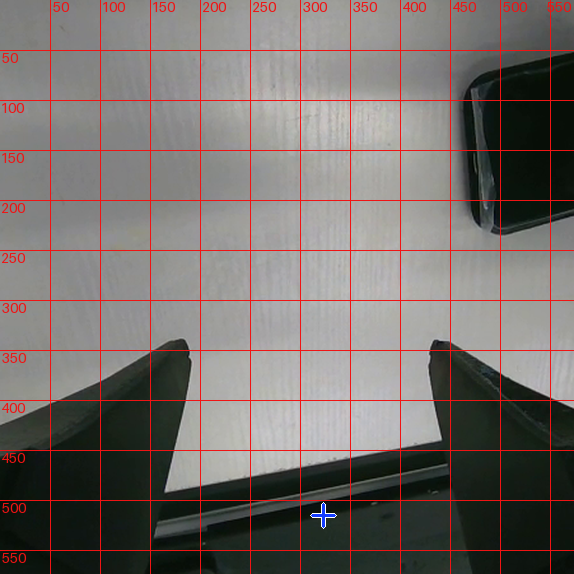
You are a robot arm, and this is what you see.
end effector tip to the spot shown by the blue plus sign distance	0.193 meters
